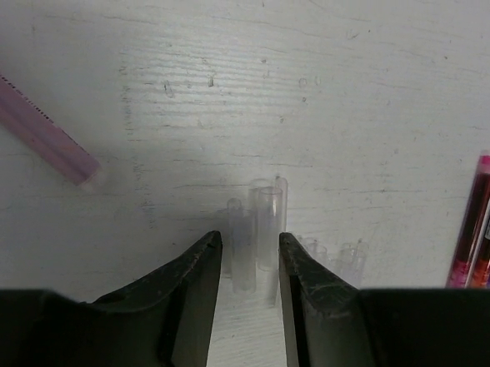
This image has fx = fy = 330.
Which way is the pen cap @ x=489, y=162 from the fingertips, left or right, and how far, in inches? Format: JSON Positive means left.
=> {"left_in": -6.0}
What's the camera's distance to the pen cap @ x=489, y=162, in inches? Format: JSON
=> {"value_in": 8.2}
